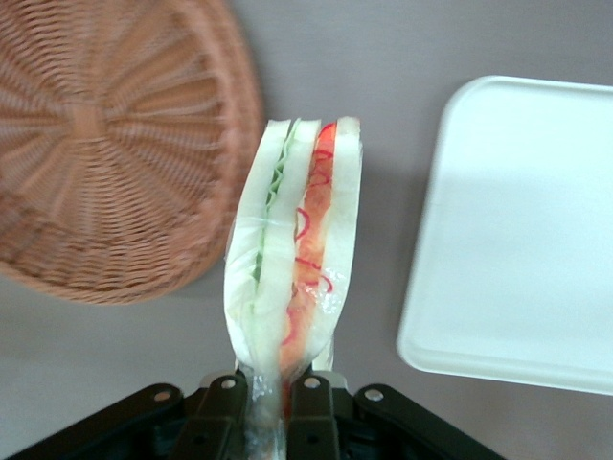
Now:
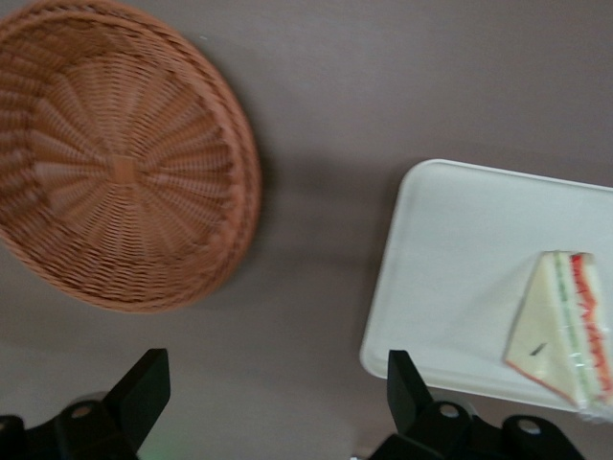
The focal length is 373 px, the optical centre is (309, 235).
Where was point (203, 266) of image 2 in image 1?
[193, 240]
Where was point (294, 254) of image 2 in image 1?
hidden
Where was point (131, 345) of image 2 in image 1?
[117, 346]
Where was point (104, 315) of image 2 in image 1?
[82, 311]
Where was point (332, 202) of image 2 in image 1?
hidden
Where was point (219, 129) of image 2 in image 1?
[203, 57]
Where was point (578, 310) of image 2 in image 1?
out of view
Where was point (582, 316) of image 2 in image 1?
out of view
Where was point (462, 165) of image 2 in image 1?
[526, 84]
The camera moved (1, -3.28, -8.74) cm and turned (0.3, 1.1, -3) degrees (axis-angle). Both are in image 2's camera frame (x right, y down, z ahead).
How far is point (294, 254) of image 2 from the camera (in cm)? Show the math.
Same point in image 1: hidden, so can't triangulate
Depth ≈ 41.6 cm
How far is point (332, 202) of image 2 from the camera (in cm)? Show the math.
Same point in image 1: hidden, so can't triangulate
Depth ≈ 39.2 cm
